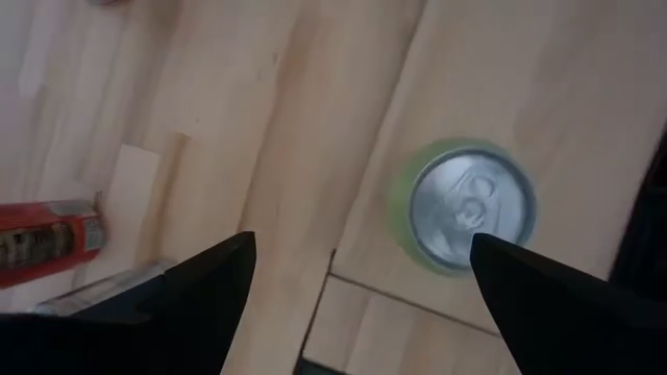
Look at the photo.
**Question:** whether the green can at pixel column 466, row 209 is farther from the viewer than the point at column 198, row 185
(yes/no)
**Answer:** No

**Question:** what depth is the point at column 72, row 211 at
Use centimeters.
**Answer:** It's 29.8 centimeters away.

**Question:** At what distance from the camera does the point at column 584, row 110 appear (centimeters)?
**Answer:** The point at column 584, row 110 sits about 25.5 centimeters away.

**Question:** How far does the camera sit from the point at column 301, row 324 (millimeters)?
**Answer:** Its depth is about 319 millimeters.

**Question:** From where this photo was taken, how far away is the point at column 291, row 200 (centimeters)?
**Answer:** Its depth is about 31.5 centimeters.

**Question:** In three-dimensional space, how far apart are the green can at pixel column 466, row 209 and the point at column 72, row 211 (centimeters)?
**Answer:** roughly 33.0 centimeters

